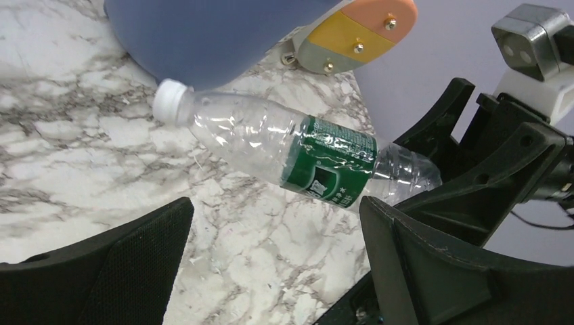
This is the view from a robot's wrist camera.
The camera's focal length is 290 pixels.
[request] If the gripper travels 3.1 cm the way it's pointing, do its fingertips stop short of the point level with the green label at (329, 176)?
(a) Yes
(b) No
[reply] a
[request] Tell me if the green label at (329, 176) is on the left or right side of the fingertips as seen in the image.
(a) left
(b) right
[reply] b
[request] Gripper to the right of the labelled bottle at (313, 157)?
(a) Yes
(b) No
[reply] b
